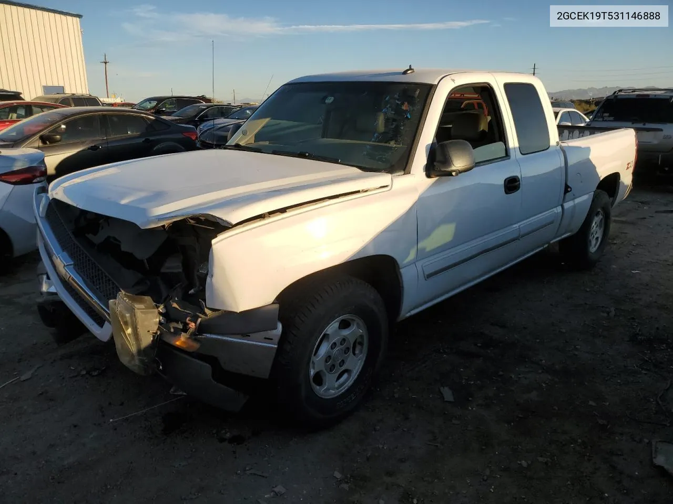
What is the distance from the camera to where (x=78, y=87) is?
33.0 meters

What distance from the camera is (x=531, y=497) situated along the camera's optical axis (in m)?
2.55

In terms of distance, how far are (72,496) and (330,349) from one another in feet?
4.68

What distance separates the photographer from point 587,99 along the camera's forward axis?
45.6m

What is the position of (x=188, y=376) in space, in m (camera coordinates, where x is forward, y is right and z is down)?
(2.54, -0.71, 0.60)

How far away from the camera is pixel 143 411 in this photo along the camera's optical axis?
316cm

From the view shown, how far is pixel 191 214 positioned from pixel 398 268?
1.36 metres

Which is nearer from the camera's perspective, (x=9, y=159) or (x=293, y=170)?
(x=293, y=170)

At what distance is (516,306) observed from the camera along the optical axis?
16.0ft

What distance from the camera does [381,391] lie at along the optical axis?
3.46 meters

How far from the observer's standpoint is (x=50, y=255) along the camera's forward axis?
128 inches

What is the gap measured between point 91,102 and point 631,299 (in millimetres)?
18919

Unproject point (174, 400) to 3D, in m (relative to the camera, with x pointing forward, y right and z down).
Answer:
(3.28, -1.00, 0.92)

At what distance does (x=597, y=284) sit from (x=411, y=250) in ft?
10.2

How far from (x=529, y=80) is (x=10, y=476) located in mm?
4640

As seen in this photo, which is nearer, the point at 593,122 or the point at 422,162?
the point at 422,162

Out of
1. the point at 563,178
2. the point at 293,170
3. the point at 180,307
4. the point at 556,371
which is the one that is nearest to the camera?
the point at 180,307

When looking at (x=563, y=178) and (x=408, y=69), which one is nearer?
(x=408, y=69)

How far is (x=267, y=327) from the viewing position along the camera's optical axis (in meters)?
2.51

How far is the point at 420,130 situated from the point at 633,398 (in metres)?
2.20

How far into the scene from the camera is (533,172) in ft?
14.1

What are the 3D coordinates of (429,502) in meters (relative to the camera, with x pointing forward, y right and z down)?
(2.52, 0.44, 1.19)

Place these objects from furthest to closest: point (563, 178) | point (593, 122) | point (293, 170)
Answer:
point (593, 122), point (563, 178), point (293, 170)
